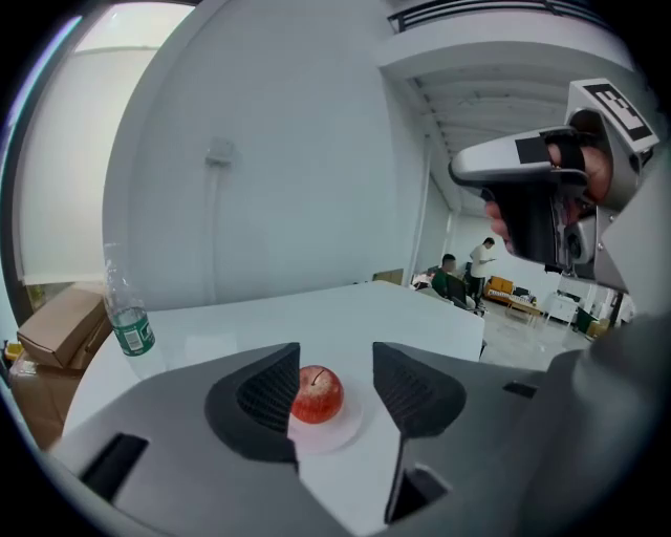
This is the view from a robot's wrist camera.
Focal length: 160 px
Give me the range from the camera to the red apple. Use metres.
0.160
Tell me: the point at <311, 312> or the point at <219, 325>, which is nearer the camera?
point at <219, 325>
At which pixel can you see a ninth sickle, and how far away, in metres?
Ninth sickle not visible.
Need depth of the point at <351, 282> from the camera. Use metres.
1.080
